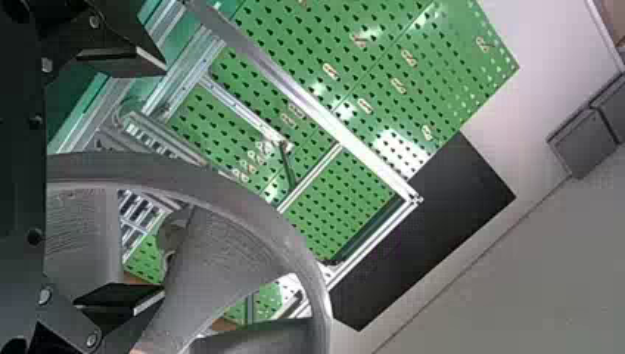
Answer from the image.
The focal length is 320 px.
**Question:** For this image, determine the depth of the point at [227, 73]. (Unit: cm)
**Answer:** roughly 116.1 cm

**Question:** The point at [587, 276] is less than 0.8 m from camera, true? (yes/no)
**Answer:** no

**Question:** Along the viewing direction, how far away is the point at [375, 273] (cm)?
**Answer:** roughly 178.0 cm

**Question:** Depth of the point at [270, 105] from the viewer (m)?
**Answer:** roughly 1.236 m

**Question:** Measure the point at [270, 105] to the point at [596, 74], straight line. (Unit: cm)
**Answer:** roughly 162.5 cm

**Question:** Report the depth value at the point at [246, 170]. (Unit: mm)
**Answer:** roughly 1325 mm

